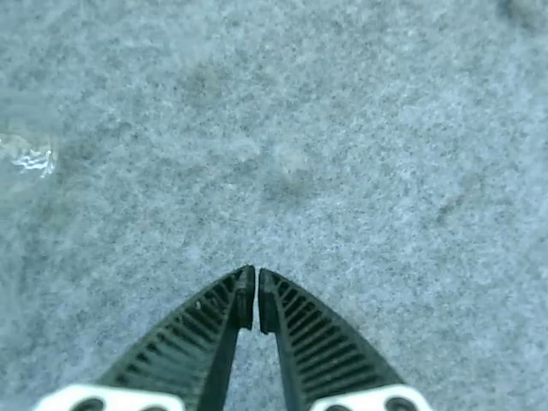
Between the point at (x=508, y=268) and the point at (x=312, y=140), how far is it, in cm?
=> approx 8.5cm
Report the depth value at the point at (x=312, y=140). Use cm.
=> 15.1cm or so.
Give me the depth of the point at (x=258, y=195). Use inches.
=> About 5.8in.
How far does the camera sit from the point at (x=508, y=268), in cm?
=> It's roughly 13.9cm from the lens.
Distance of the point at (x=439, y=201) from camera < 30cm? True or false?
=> True
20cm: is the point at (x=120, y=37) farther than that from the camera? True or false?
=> False
